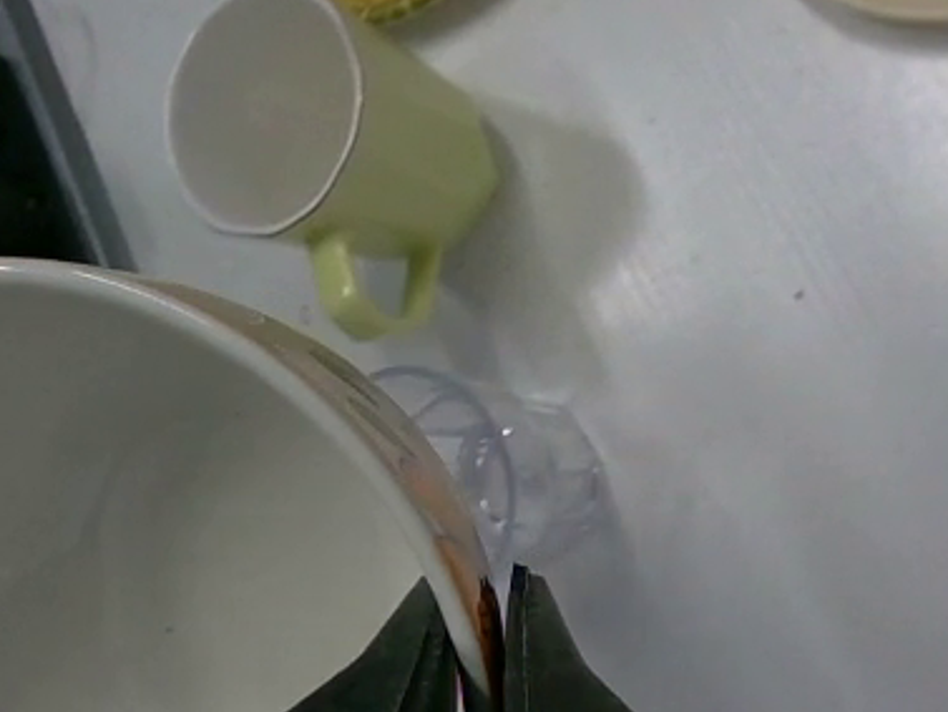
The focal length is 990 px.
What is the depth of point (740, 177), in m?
0.359
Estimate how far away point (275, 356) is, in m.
0.114
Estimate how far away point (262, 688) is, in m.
0.183
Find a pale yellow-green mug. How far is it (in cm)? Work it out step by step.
Position in the image: (313, 134)
Edges: (184, 51), (448, 243)
Apparent size = sqrt((448 - 184)**2 + (243 - 51)**2) = 326 px
Actual size ~ 11.3 cm
Distance = focal length * actual size / apparent size = 990 * 11.3 / 326 = 34.3 cm
